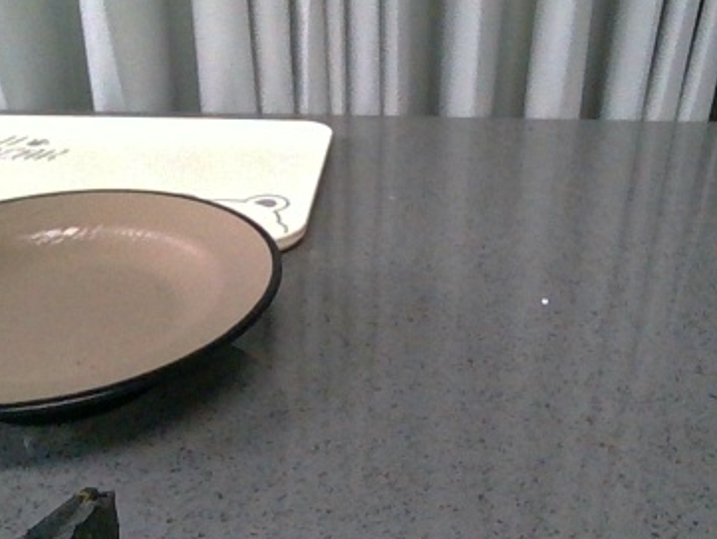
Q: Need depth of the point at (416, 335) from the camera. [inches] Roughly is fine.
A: It's 17 in away.
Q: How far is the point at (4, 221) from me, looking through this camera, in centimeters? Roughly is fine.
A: 46 cm.
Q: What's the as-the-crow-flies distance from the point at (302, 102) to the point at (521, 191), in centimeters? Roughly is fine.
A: Around 27 cm.
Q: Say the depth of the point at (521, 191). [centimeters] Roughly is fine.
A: I'd say 64 cm.
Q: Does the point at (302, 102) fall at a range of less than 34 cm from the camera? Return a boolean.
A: false
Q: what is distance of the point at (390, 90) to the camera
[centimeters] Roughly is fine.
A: Close to 80 cm.
